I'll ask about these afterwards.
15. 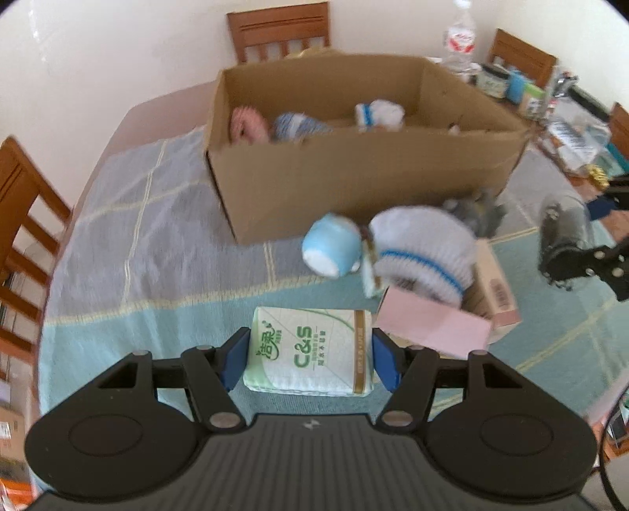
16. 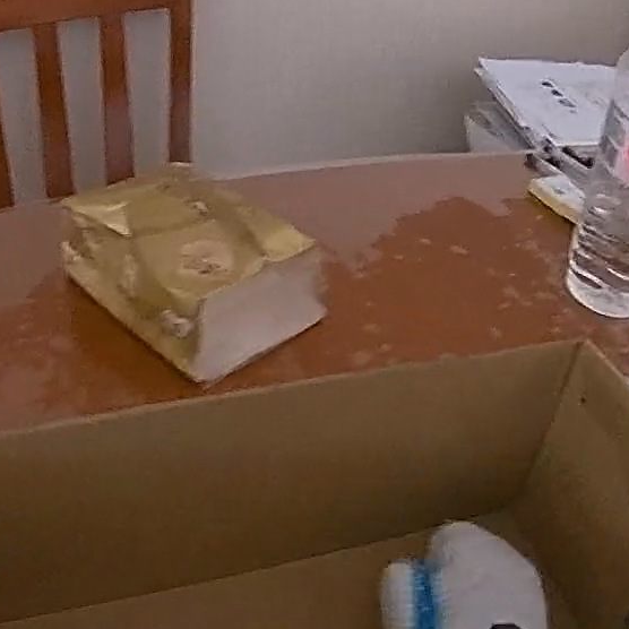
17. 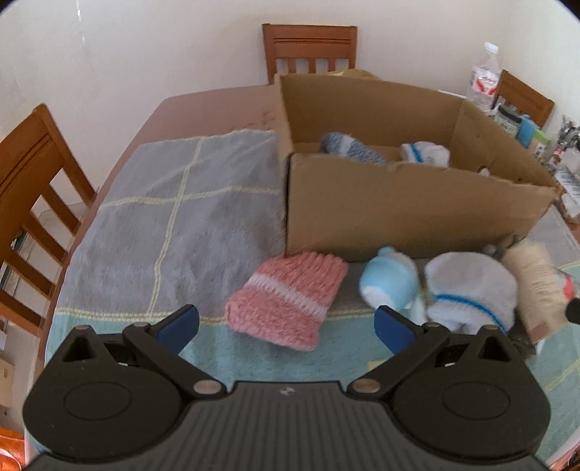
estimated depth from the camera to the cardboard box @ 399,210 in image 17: 17.7 centimetres
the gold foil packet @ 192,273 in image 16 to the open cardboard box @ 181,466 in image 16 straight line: 15.4 centimetres
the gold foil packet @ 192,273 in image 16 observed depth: 41.5 centimetres
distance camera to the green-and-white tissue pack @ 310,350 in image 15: 12.8 centimetres
